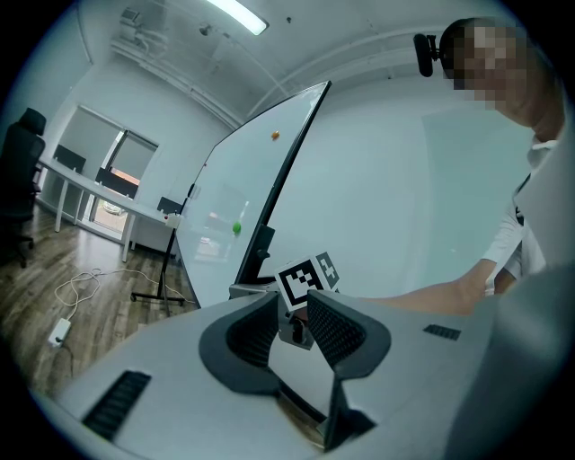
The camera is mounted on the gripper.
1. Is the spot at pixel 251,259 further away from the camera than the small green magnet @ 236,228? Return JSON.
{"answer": false}
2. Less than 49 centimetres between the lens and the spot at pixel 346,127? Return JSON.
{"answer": false}
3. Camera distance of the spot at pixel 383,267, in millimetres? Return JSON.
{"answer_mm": 633}
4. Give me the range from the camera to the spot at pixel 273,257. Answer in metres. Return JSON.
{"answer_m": 1.208}
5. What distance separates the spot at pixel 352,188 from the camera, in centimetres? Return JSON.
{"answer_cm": 92.9}
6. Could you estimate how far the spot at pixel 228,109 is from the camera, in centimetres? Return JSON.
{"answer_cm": 194.4}
